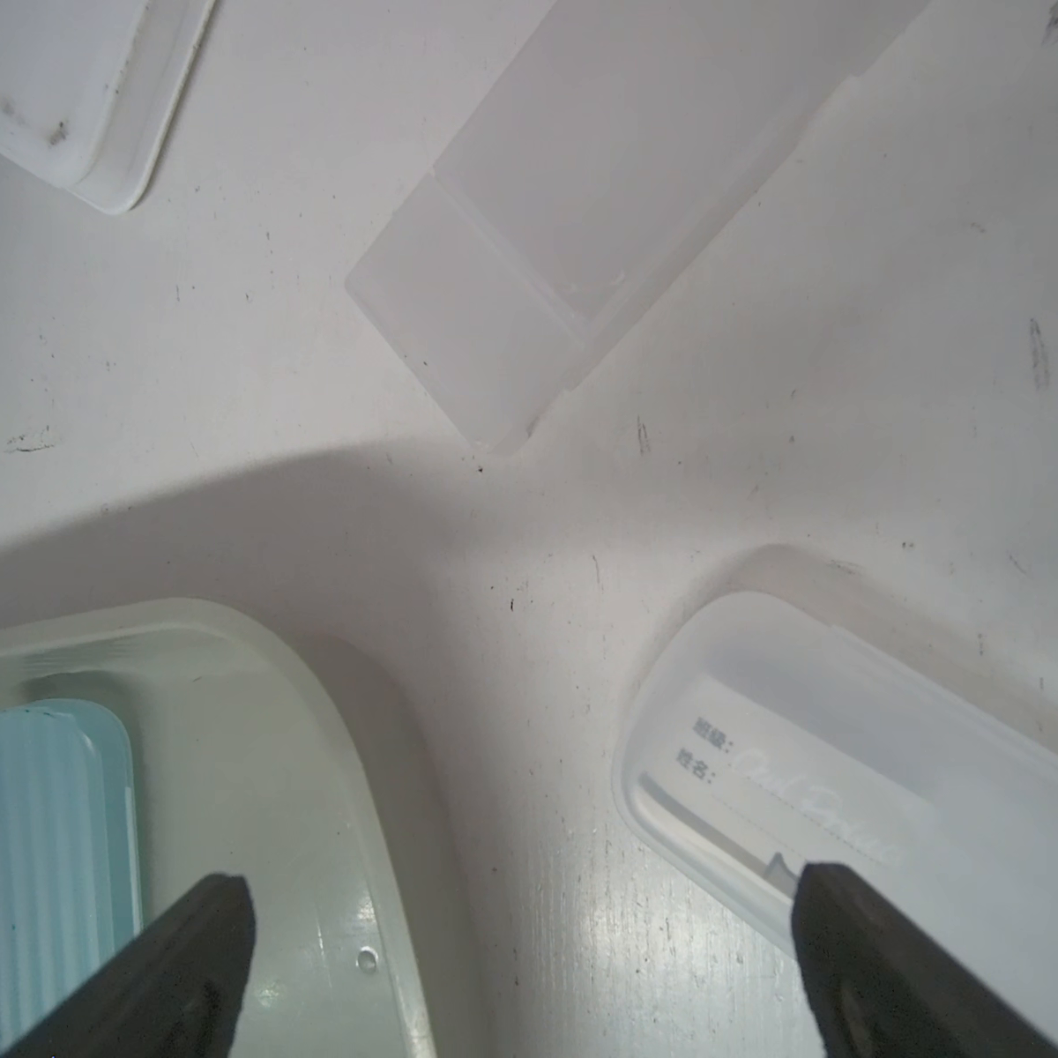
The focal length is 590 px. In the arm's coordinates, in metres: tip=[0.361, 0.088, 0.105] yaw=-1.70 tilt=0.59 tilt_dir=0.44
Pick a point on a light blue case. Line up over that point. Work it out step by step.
Light blue case: at (49, 751)
Spot straight below the gripper: (578, 727)
Gap right in the image ~ -0.207 m
Gap up in the image ~ -0.026 m
Image right, in the arm's axes = (cos(yaw), sin(yaw)) = (cos(-1.70), sin(-1.70)) = (-0.129, -0.992)
Image up, in the arm's axes = (-sin(yaw), cos(yaw)) = (0.992, -0.129)
Move = gap right * image right + gap up * image up = -0.207 * (-0.129, -0.992) + (-0.026) * (0.992, -0.129) = (0.001, 0.209) m
Goal = tip + move = (0.361, 0.088) + (0.001, 0.209) = (0.362, 0.297) m
Distance to move = sqrt(0.001**2 + 0.209**2) = 0.209 m
Lined up to begin with (within 0.02 m)? 0.209 >= 0.02, so no
